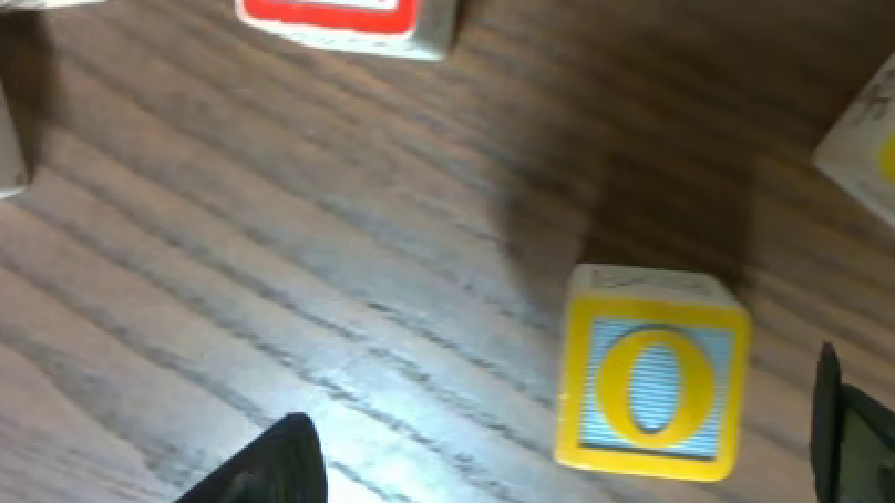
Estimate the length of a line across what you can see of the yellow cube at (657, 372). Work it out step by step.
Actual size: about 2.9 cm
Opposite edges: (563, 364), (742, 381)
Size in pixels = sqrt((742 - 563)^2 + (381 - 364)^2) = 180 px
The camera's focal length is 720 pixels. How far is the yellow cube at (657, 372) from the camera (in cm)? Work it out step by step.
Depth = focal length * actual size / size in pixels = 720 * 2.9 / 180 = 11.6 cm
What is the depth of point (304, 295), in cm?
15.1
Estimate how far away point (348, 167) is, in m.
0.148
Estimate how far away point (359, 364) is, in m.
0.151
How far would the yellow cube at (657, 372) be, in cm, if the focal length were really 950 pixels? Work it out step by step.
Depth = focal length * actual size / size in pixels = 950 * 2.9 / 180 = 15.3 cm
